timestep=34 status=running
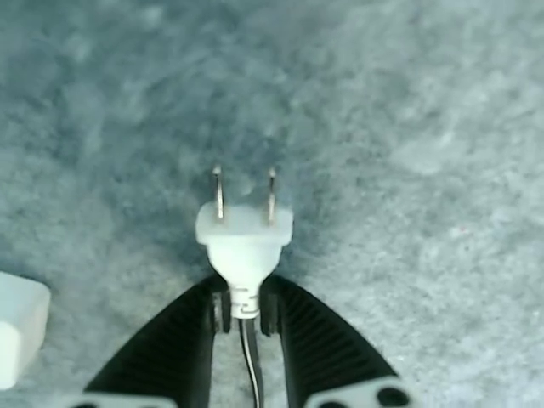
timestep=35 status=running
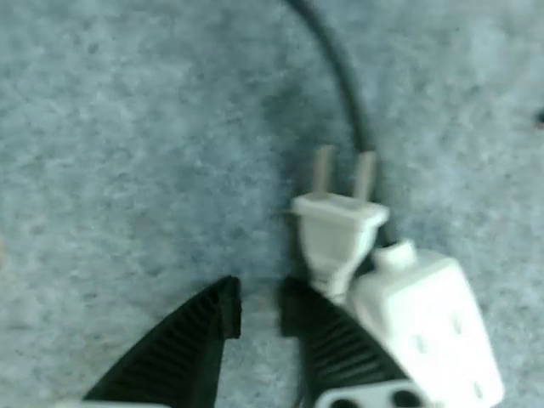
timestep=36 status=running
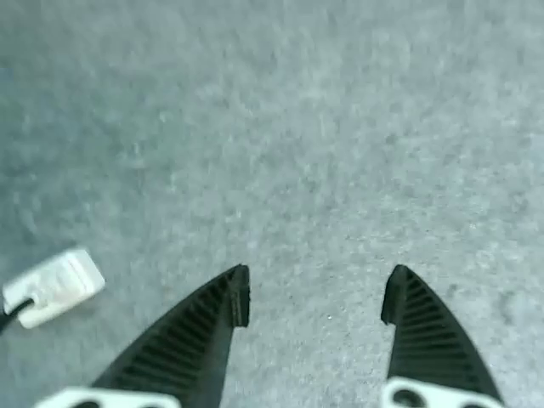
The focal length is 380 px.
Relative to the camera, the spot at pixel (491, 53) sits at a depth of 10 inches.
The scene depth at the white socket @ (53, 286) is 9 inches.
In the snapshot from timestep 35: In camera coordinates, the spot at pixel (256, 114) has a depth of 4 inches.
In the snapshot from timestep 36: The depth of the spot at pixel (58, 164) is 9 inches.
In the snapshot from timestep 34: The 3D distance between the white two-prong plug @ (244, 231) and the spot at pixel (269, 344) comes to 2 inches.
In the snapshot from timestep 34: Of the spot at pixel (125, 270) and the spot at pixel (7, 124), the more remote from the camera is the spot at pixel (125, 270).
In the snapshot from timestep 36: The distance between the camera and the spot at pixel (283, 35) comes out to 10 inches.
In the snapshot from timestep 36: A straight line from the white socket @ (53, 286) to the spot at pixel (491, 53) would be 12 inches long.
